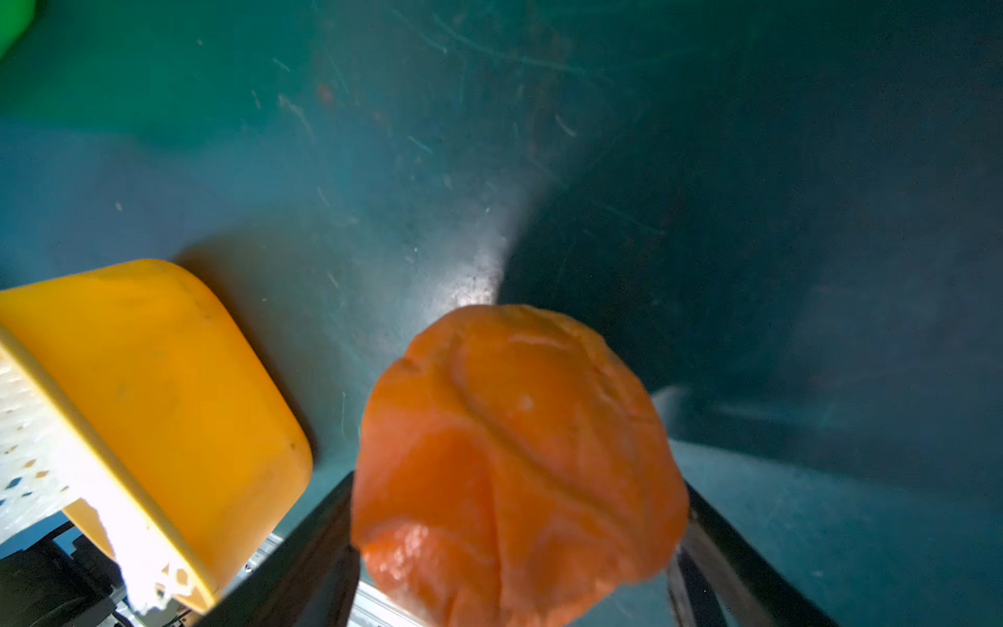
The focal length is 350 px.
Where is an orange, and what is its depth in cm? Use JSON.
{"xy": [520, 503], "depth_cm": 6.4}
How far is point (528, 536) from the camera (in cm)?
6.3
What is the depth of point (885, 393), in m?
0.080
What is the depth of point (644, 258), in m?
0.090
